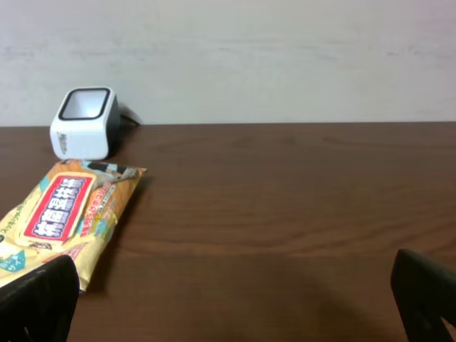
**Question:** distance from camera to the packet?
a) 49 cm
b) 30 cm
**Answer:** b

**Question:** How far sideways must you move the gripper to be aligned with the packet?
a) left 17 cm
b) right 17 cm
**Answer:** a

